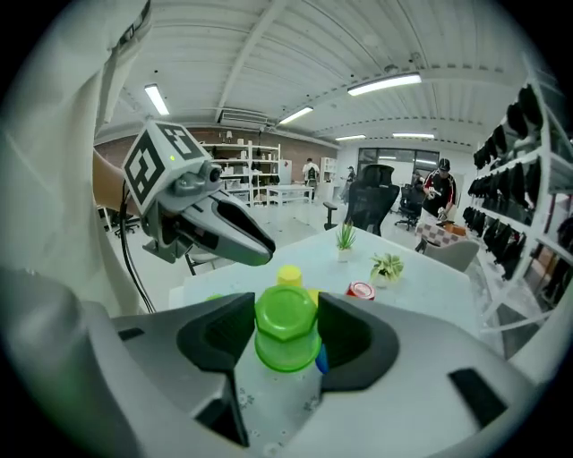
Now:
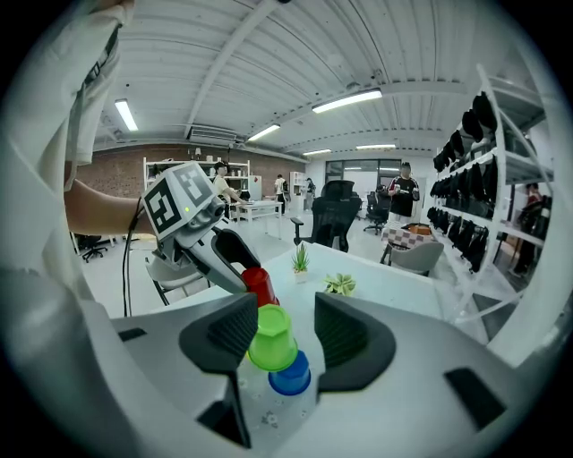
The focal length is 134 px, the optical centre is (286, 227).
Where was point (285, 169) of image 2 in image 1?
[316, 154]
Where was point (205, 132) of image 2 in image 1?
[236, 116]
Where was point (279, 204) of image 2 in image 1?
[310, 189]
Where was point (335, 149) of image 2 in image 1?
[369, 136]
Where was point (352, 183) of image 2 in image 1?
[391, 169]
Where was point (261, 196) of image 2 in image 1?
[291, 181]
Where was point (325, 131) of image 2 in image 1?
[360, 115]
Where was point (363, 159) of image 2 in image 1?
[398, 148]
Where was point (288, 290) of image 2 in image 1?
[331, 267]
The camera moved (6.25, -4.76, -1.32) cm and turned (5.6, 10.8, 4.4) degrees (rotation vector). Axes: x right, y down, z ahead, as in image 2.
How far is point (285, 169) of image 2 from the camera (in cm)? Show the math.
Match in image 1: (316, 154)
Lens distortion: small
Corrected for the turn = (316, 154) rotated by (-5.6, -10.8, -4.4) degrees = (285, 170)
Parallax in y = 170 − 169 = 1 px, too small to triangulate
Depth ≈ 542.9 cm
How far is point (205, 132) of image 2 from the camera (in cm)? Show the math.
Match in image 1: (236, 116)
Lens distortion: too large to triangulate
Depth ≈ 278.7 cm
